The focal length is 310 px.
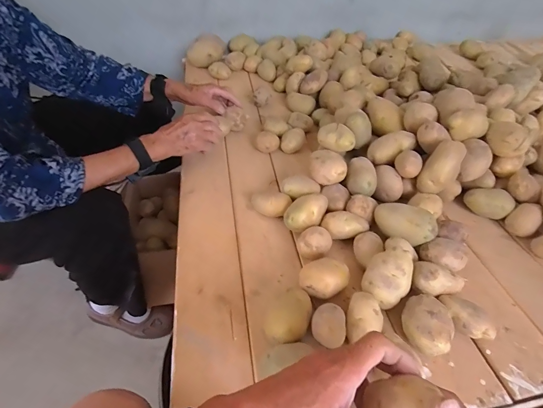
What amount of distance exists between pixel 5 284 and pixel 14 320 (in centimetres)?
13.5

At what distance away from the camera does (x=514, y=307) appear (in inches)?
18.00

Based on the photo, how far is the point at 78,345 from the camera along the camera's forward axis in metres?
0.845

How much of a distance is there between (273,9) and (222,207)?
0.802 meters

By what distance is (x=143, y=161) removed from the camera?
1.899 ft

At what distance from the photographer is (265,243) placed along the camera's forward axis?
52.7 centimetres

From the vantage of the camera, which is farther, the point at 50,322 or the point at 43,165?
the point at 50,322

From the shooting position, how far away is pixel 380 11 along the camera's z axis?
41.72 inches

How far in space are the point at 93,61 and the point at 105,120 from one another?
0.139m

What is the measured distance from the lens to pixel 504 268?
0.525 m

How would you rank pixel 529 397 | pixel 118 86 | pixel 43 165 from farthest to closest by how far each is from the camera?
pixel 118 86, pixel 43 165, pixel 529 397

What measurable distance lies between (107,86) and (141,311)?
52.0 centimetres

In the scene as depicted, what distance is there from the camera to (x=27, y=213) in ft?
1.589

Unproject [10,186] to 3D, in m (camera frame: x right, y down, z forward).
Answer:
(-0.384, -0.026, 0.450)

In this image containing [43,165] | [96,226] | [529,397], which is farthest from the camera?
[96,226]

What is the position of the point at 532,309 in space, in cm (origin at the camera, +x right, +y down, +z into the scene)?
(40.0, 16.1, 47.0)

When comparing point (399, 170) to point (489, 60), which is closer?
point (399, 170)

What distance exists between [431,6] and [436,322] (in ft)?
3.687

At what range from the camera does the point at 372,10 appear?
1057mm

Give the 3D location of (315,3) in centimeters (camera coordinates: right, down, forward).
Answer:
(14.8, -67.5, 103.4)

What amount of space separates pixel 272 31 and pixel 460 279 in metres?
0.995

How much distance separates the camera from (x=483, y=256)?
54.7cm

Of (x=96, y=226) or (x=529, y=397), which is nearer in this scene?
(x=529, y=397)
